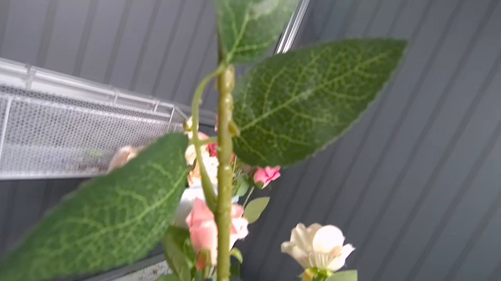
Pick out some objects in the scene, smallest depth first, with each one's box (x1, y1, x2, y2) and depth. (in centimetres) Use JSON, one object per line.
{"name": "pink artificial rose", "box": [186, 198, 248, 270], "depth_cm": 24.1}
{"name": "cream artificial rose", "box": [281, 223, 355, 272], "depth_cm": 33.6}

